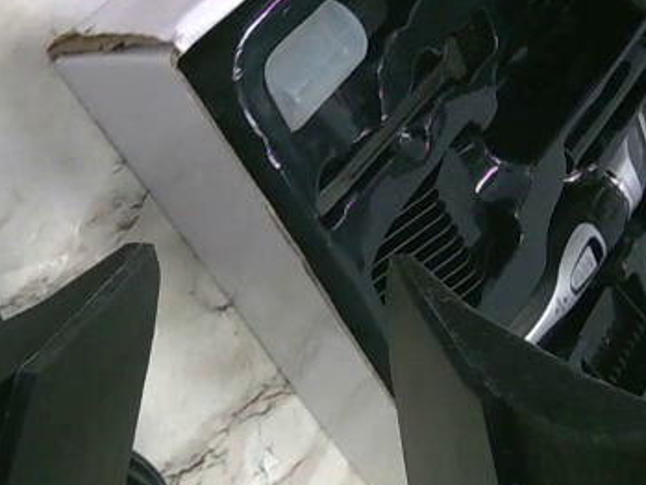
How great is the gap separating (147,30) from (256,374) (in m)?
0.137

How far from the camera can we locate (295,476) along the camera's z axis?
0.866ft

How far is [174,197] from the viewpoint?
19.2 cm

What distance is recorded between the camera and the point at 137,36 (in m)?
0.138

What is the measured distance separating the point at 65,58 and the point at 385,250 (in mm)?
96

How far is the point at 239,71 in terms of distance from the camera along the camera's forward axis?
0.494 feet

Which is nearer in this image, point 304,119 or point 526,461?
point 526,461

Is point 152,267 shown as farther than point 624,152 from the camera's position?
No

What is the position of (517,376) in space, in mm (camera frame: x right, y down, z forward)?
(22, 15, 85)

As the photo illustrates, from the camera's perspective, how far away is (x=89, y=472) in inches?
4.31

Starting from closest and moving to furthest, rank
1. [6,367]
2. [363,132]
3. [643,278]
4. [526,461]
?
[526,461]
[6,367]
[363,132]
[643,278]

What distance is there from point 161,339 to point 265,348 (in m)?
0.038

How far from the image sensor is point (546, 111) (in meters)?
0.249

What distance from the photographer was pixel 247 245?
0.184 metres

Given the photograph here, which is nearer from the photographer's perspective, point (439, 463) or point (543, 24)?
point (439, 463)

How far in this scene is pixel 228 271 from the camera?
0.210 metres

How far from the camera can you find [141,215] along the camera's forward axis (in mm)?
205

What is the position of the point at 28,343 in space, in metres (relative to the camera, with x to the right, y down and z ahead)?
(-0.038, 0.013, 0.093)

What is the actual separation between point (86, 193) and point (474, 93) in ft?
0.378

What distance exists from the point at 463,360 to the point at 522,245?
162 millimetres

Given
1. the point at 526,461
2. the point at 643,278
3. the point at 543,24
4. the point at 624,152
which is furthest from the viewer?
the point at 643,278

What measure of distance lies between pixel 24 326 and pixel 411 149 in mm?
124

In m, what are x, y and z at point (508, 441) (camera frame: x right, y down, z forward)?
(0.017, 0.018, 0.068)
